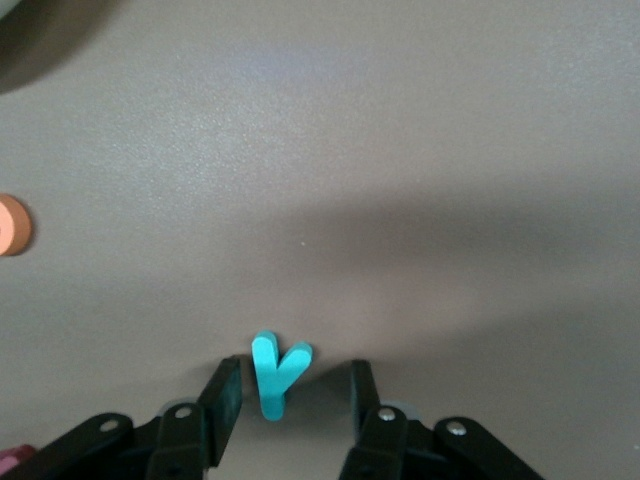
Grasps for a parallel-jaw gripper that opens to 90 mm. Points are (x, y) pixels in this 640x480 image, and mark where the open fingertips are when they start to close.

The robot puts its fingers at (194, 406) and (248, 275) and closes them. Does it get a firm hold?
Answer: No

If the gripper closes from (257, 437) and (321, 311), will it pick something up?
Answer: Yes

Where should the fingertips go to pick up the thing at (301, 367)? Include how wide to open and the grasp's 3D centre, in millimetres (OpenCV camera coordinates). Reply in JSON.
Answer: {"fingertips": [[236, 382], [329, 334]], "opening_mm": 43, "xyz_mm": [-16, 47, 155]}

